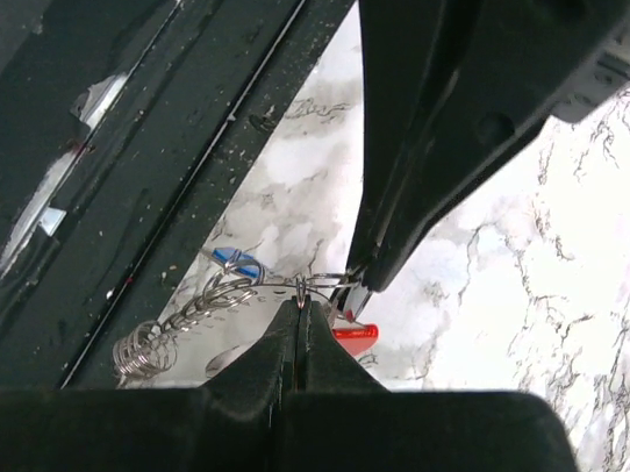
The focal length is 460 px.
Question: Distance of pixel (427, 94) from camera < 6 inches? Reply YES or NO.
Answer: YES

Question: Given 8 inches, is pixel (15, 115) nearer the camera than that? Reply YES or NO.
Answer: NO

Question: Depth comparison between pixel (536, 76) and pixel (173, 259): which is farther?
Answer: Pixel (173, 259)

Question: How far away does pixel (194, 284) sit from the point where this was shot?
Answer: 11 inches

Question: From pixel (194, 284), how far is pixel (427, 94)?
Answer: 8 inches

Question: How far away from the viewer does pixel (244, 267) sit?
Answer: 11 inches

Question: For this image, determine the depth of pixel (331, 92).
Answer: 12 inches

Question: I'm wondering how far pixel (536, 76) is from pixel (244, 267).
Answer: 9 inches

